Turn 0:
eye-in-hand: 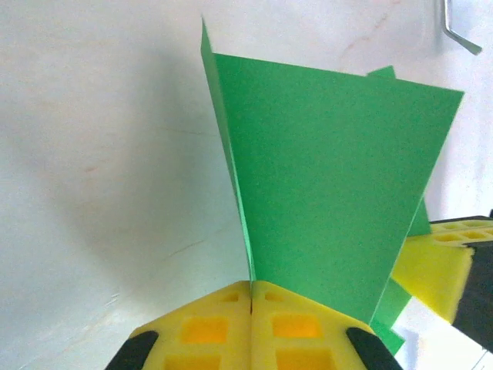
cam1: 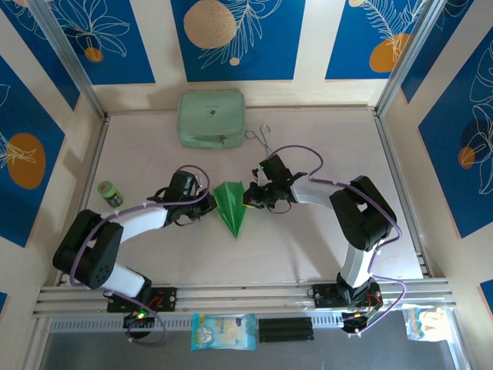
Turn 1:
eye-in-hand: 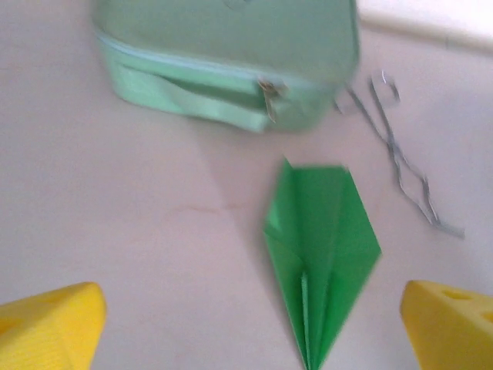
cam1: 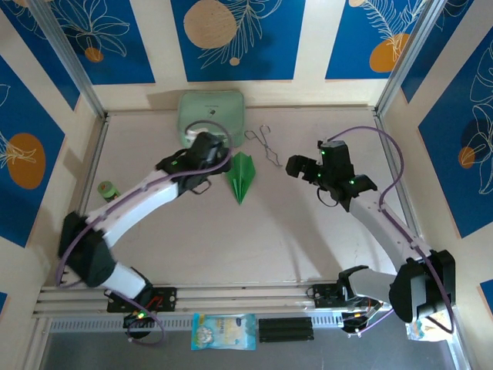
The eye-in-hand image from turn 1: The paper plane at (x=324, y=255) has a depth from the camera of 11in.
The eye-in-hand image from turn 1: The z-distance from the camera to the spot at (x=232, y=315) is 11in.
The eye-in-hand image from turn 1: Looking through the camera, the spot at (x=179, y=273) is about 11in away.
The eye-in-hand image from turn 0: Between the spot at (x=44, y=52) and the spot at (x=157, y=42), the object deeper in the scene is the spot at (x=157, y=42).
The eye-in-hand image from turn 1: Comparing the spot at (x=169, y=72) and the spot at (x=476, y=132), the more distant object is the spot at (x=476, y=132).
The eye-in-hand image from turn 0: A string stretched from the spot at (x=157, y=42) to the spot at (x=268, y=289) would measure 4in.
